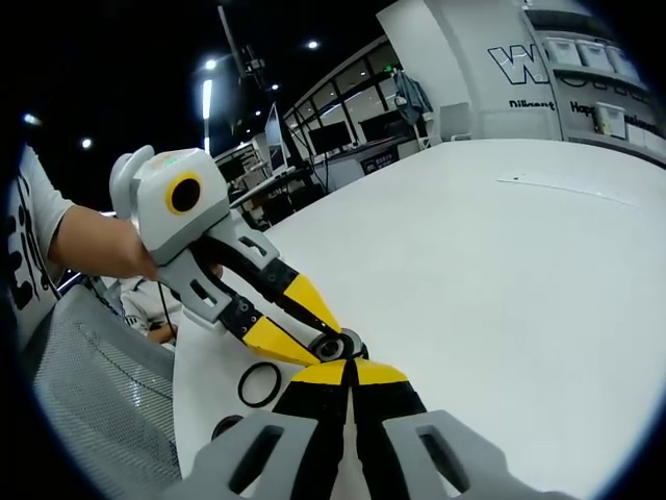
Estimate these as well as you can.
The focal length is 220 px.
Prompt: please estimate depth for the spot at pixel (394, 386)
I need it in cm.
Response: 7.4 cm

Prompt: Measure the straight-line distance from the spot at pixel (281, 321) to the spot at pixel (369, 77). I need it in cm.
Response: 385.0 cm

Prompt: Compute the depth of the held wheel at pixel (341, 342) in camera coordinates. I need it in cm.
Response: 13.6 cm

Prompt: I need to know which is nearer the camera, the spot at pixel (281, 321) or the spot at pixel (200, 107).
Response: the spot at pixel (281, 321)

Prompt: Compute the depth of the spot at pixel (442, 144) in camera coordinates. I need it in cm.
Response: 82.9 cm

